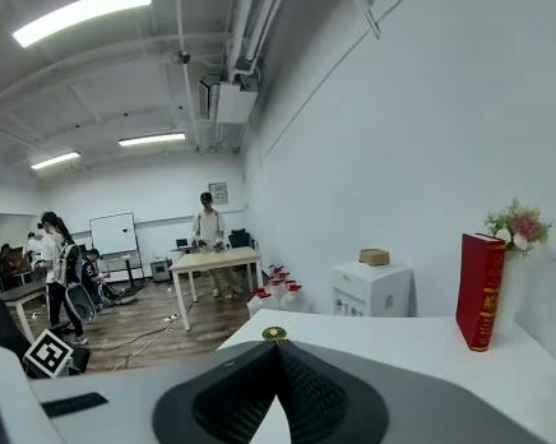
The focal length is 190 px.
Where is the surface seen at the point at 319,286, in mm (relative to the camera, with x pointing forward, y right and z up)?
(1692, 384, -590)

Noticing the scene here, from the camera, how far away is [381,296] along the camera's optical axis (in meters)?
0.733

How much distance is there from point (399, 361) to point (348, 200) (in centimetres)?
103.2

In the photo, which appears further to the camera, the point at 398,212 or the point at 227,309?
the point at 227,309

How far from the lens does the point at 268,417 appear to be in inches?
9.89

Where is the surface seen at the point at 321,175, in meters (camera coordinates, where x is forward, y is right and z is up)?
(1.529, 0.351, 0.377)

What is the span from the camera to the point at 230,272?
3.011 metres

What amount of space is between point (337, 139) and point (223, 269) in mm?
2529

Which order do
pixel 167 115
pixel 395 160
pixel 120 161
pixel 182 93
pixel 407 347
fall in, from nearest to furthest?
pixel 407 347 < pixel 395 160 < pixel 182 93 < pixel 167 115 < pixel 120 161

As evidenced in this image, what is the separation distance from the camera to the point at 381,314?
2.417ft

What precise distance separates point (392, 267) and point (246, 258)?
154.2cm

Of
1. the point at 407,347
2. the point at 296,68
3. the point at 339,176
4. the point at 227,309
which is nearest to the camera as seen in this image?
the point at 407,347

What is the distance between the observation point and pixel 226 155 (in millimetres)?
4770

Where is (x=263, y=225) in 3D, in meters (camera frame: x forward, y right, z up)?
(3.446, -0.263, -0.055)

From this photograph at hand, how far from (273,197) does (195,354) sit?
6.992 ft

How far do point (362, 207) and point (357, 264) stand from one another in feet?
1.309

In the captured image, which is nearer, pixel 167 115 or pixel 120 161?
pixel 167 115

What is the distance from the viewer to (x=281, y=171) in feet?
7.837

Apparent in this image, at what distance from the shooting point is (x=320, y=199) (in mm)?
1574

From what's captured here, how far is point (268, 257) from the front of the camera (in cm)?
329.1

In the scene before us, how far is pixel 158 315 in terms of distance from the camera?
231.0cm

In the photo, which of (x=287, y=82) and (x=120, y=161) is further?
(x=120, y=161)

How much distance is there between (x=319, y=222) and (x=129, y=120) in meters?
4.042
